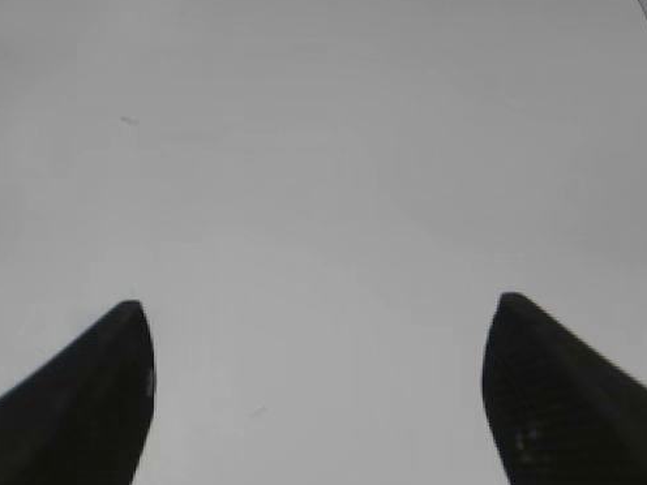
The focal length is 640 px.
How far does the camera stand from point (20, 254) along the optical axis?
371 millimetres

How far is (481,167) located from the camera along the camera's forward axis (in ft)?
1.399

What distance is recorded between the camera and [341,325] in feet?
1.165

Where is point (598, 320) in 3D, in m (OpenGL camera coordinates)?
(0.156, -0.044, -0.365)

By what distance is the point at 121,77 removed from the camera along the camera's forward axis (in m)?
0.458

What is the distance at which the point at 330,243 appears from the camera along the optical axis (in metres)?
0.386

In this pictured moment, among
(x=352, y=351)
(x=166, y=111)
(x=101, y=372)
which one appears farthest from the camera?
(x=166, y=111)

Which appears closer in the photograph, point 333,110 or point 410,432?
point 410,432

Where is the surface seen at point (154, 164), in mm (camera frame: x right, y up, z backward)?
(-109, 50, -414)

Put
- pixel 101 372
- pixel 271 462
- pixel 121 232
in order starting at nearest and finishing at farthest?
pixel 101 372, pixel 271 462, pixel 121 232

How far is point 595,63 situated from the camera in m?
0.495

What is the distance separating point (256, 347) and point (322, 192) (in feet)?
0.375

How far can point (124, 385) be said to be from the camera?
0.103 m

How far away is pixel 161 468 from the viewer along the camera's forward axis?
0.308 m

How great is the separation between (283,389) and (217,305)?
61 mm

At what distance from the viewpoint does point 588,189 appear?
1.377 feet

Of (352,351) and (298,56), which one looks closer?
(352,351)

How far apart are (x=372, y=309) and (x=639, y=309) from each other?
0.507 ft

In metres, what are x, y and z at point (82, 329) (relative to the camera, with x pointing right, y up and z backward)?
(-0.128, -0.046, -0.347)

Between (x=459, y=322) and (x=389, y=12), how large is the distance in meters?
0.283

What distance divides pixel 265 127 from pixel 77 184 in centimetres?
12.7

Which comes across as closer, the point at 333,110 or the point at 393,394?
the point at 393,394
